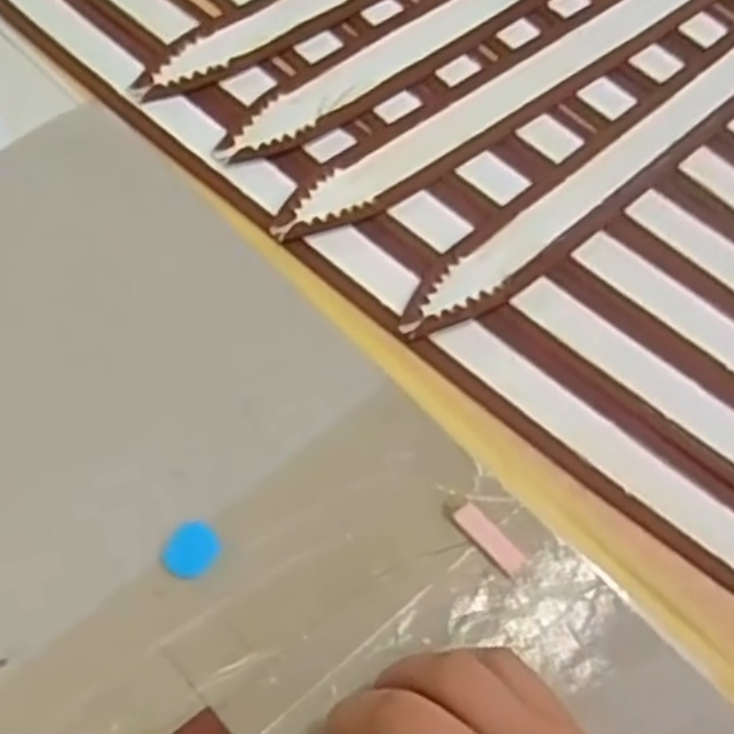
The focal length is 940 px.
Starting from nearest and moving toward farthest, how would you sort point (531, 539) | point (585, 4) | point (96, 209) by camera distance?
point (531, 539)
point (96, 209)
point (585, 4)

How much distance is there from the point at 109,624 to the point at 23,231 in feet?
0.564

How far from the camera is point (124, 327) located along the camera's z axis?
1.222 ft

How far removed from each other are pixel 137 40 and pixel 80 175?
0.283ft

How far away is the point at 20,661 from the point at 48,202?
195 mm

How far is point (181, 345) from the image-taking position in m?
0.371

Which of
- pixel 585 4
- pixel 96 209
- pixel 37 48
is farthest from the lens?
pixel 585 4

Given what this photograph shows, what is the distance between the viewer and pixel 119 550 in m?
0.326

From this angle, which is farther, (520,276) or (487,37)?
(487,37)

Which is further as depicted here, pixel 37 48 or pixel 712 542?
pixel 37 48

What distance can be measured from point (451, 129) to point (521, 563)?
0.206 metres

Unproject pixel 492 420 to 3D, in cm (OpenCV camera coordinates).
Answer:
(4.7, 2.2, 37.8)

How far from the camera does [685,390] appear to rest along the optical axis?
0.397 metres

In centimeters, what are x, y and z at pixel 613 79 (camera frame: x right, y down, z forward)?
(11.3, -13.5, 48.3)

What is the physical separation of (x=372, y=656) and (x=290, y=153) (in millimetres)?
222

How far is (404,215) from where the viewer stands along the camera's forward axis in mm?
420

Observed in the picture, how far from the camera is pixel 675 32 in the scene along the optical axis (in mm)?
507

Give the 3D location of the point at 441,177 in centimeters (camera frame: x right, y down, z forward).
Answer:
(3.1, -8.3, 43.6)

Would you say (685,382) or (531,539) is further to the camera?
(685,382)

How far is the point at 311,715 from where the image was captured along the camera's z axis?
1.018 ft

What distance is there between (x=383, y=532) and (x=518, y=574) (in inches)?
1.98

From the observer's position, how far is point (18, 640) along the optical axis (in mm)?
302

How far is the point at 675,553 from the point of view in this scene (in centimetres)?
36.2
